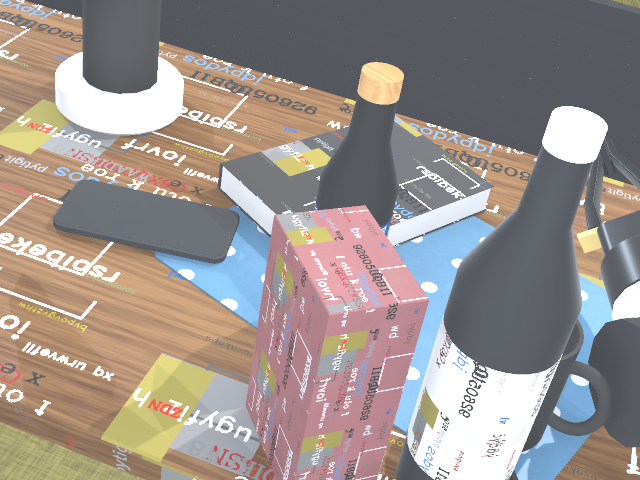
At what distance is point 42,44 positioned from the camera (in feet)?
3.632

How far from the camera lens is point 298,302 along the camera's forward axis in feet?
1.912

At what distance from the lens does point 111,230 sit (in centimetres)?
83.9

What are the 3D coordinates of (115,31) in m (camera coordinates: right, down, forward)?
(-0.200, -0.204, 0.935)

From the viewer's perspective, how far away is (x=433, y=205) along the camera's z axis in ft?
2.973

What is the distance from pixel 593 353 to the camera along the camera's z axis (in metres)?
0.715

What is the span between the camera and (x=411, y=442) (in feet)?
2.115

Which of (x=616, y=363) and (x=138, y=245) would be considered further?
(x=138, y=245)

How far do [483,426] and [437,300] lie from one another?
26.0 cm

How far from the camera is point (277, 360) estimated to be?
0.632 metres

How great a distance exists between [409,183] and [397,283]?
37.2 cm

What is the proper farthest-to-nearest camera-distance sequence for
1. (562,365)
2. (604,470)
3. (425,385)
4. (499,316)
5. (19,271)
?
1. (19,271)
2. (604,470)
3. (562,365)
4. (425,385)
5. (499,316)

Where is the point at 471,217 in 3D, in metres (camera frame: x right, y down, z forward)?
(0.152, -0.023, 0.954)

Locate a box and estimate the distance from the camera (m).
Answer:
(331,345), 0.556 m

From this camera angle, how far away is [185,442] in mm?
678

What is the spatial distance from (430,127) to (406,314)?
22.00 inches

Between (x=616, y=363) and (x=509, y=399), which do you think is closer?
(x=509, y=399)

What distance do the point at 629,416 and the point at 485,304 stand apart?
0.656ft
